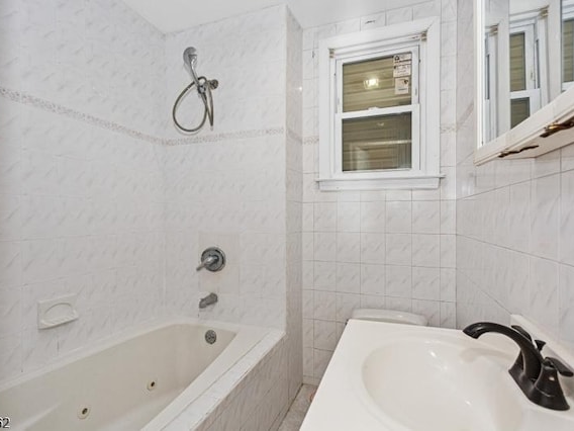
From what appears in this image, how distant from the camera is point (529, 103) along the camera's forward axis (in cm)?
64

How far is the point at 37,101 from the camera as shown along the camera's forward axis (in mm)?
1357

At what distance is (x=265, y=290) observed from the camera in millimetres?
1920

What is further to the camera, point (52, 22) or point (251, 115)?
point (251, 115)

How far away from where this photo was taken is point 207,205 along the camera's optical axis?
2.05 meters

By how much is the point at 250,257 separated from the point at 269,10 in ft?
5.19

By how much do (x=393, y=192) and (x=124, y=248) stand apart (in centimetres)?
173

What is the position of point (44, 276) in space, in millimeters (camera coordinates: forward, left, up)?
(1375, 1134, -287)

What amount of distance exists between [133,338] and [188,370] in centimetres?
40

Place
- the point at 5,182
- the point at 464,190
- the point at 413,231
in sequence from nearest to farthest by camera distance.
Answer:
1. the point at 5,182
2. the point at 464,190
3. the point at 413,231

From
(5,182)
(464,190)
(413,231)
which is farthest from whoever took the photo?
(413,231)

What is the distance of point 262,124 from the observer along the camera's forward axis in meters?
1.93

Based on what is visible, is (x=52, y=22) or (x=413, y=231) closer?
(x=52, y=22)

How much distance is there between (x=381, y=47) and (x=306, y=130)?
72 cm

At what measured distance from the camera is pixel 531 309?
2.54 feet

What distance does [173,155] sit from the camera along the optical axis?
213 centimetres

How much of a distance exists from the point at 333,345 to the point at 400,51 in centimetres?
203

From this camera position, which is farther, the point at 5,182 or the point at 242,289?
the point at 242,289

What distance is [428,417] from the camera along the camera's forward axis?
0.75 m

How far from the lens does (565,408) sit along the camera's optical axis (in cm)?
54

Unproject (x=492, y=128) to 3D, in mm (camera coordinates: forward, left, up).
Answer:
(828, -555, 233)

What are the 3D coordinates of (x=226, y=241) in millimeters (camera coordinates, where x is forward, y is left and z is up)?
(2001, 404, -173)

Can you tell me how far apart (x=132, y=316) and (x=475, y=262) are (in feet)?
6.32
